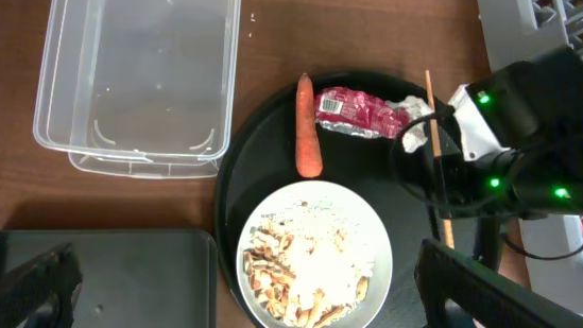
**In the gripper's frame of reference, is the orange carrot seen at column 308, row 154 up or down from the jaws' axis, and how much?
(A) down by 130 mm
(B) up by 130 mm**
A

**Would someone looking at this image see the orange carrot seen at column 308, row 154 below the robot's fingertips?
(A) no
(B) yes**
A

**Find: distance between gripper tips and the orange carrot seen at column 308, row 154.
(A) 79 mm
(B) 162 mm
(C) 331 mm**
C

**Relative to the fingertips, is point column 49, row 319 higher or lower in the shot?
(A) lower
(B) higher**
A

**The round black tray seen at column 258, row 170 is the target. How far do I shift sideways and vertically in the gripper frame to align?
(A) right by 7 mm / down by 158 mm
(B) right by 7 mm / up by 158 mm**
A

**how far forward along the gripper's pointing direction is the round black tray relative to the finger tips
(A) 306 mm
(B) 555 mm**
A

